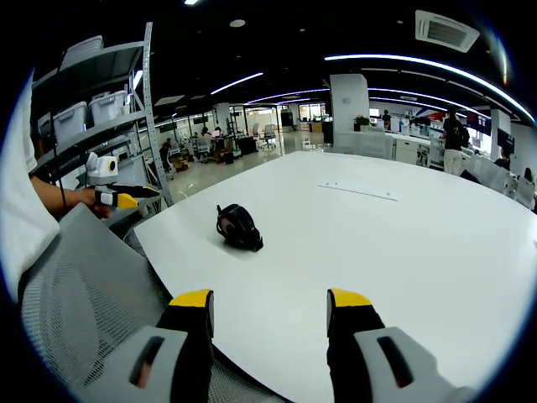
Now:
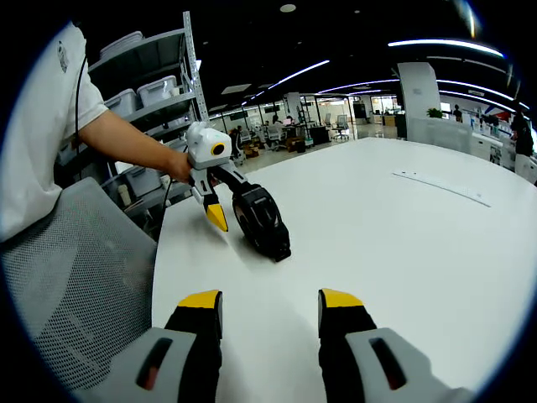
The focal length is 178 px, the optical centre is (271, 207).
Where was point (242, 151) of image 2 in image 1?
[173, 165]
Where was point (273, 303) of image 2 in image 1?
[265, 273]
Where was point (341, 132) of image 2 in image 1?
[268, 141]
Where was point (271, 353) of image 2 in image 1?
[277, 296]
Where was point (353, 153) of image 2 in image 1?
[285, 168]
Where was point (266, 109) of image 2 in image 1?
[195, 120]
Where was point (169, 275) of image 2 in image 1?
[179, 278]
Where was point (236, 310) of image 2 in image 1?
[244, 283]
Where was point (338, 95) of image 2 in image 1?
[267, 104]
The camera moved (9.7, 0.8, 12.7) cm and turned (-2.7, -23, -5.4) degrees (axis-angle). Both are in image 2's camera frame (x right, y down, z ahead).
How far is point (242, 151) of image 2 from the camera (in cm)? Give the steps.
In image 1: (173, 165)
Lens distortion: too large to triangulate
Estimated depth ~ 462.8 cm
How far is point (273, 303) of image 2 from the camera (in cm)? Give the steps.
In image 1: (265, 273)
Lens distortion: too large to triangulate
Estimated depth ~ 16.7 cm
